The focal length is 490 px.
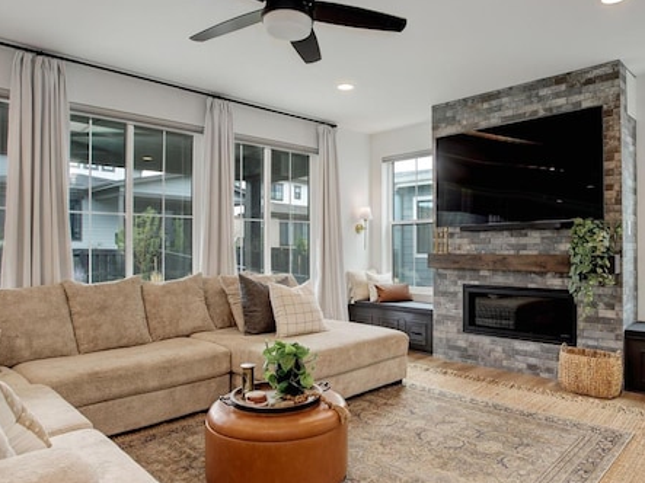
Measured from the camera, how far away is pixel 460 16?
3257 millimetres

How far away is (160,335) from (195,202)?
163cm

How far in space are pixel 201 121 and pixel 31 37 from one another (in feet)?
5.23

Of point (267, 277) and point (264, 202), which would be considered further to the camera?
point (264, 202)

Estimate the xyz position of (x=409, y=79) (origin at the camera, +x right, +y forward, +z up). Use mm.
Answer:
(827, 4534, 1521)

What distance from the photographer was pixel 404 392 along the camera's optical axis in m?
3.91

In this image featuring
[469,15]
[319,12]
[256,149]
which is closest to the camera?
[319,12]

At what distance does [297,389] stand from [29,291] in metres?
2.13

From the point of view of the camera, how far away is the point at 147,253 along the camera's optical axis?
15.8ft

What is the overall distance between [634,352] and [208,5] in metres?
4.14

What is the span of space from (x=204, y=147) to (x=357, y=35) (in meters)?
2.13

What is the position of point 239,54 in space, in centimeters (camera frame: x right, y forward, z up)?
(-67, 409, 153)

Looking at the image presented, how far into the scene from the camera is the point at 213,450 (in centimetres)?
230

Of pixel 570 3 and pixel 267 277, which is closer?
pixel 570 3

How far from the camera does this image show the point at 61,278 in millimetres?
4094

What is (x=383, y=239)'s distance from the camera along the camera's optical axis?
663cm

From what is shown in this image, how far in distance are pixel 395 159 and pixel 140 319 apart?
396 centimetres

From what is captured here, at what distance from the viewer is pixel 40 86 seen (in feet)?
13.3

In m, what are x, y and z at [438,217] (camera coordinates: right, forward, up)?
(1.28, 5.24, 0.26)

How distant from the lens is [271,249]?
578 cm

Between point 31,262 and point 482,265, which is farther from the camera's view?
point 482,265

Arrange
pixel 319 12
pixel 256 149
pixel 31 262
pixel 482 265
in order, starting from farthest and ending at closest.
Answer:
1. pixel 256 149
2. pixel 482 265
3. pixel 31 262
4. pixel 319 12

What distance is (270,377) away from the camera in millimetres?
2446
